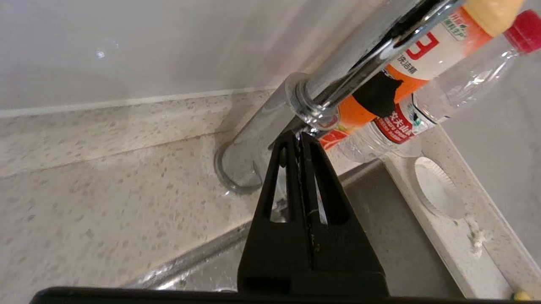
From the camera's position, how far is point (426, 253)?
39.3 centimetres

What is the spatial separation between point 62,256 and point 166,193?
2.79 inches

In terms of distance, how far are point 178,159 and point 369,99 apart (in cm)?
16.2

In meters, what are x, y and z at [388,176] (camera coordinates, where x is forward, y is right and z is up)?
(0.401, 0.173, -0.035)

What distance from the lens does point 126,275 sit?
173 mm

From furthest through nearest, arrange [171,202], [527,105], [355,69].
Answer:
[527,105], [171,202], [355,69]

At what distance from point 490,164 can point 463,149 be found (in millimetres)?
41

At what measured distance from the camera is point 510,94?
14.57 inches

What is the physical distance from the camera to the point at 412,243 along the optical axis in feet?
1.321

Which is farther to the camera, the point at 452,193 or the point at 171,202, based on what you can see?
the point at 452,193

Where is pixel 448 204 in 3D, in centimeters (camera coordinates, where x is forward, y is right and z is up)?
(41.5, 27.3, -7.9)

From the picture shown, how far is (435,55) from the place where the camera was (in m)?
0.183

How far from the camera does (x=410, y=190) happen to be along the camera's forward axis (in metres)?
0.384

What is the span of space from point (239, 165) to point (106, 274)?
114 millimetres

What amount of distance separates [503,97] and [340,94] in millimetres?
361

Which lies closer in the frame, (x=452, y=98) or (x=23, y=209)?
(x=23, y=209)

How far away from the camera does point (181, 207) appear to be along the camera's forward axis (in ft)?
0.685

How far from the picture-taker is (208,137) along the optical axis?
0.788 feet

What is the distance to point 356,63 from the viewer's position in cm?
14.1

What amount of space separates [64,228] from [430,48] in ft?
0.853

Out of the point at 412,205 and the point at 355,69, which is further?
the point at 412,205

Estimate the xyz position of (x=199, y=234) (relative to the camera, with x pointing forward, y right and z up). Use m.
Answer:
(0.207, -0.055, -0.063)

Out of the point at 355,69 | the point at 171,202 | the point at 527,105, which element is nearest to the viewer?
the point at 355,69
